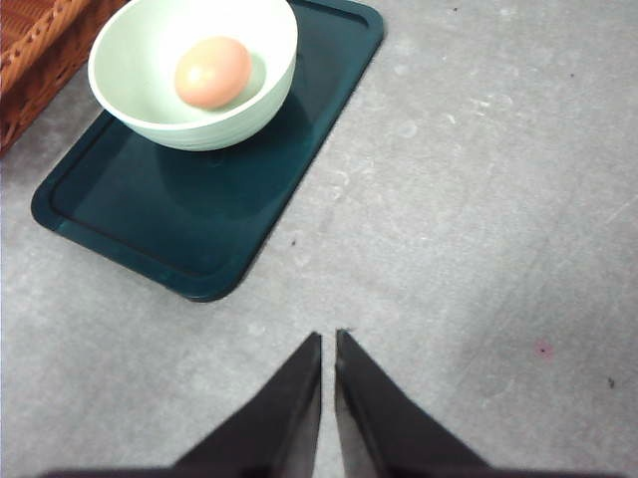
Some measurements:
**Question:** Give me the range from the camera to the point at 575,170. In inches, please.
**Answer:** 11.7 in

**Question:** Distance of the point at 455,203 from the lens? In inches, please.
**Answer:** 11.6 in

**Question:** how far away is the point at 461,331 from the camera in this shot
In inches, please.
**Answer:** 10.2 in

**Question:** Going by depth from the camera, is the point at 186,162 the nearer one relative to the point at 217,304? (Y/N)
**Answer:** N

**Question:** How far does the camera sit from the point at 195,148? In inches, please.
**Answer:** 11.2 in

